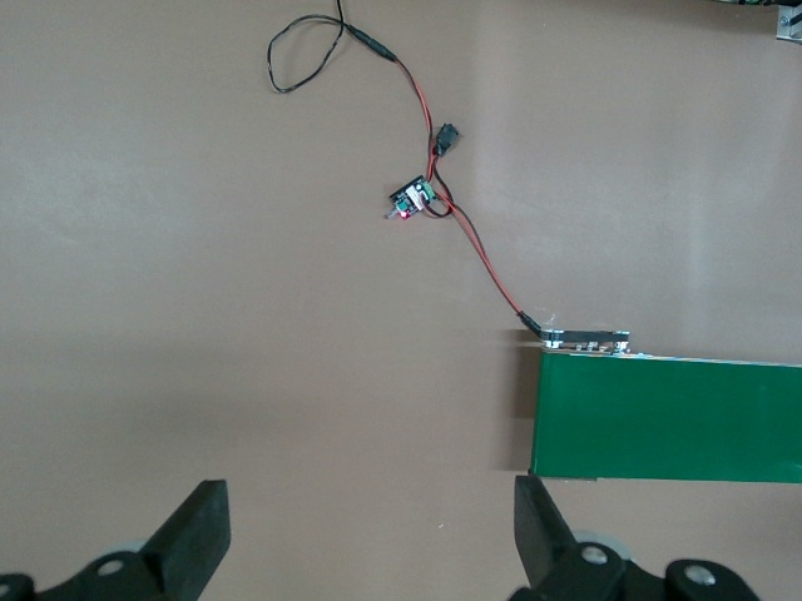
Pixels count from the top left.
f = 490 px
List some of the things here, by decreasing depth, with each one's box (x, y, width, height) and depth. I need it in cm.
- small circuit board: [386, 175, 50, 45]; 59.7 cm
- green box: [531, 349, 271, 134]; 57.6 cm

